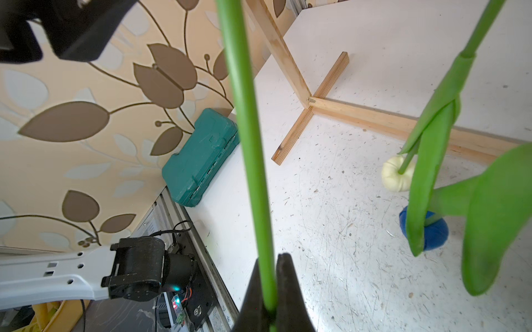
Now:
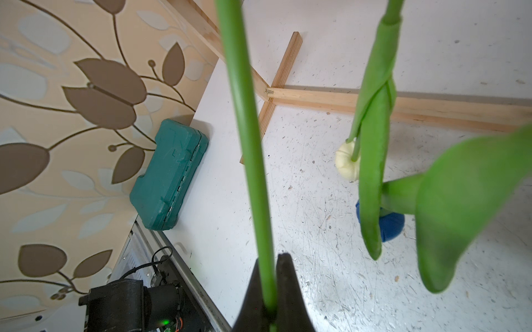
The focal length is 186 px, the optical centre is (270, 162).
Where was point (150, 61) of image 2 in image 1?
[205, 55]
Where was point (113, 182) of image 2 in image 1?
[151, 153]
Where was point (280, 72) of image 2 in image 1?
[323, 85]
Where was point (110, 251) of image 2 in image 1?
[134, 215]
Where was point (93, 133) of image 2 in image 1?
[146, 107]
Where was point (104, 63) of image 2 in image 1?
[170, 49]
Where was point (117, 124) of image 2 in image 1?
[167, 104]
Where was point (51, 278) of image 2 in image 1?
[83, 225]
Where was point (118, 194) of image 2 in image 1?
[153, 165]
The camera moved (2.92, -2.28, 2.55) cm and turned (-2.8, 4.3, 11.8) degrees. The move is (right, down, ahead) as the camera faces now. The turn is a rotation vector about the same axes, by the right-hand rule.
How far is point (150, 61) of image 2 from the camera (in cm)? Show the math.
In image 1: (205, 55)
Lens distortion: small, but non-square pixels can throw off triangulation
Depth ~ 48.1 cm
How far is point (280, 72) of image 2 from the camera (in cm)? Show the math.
In image 1: (323, 85)
Lens distortion: small, but non-square pixels can throw off triangulation
Depth ~ 36.7 cm
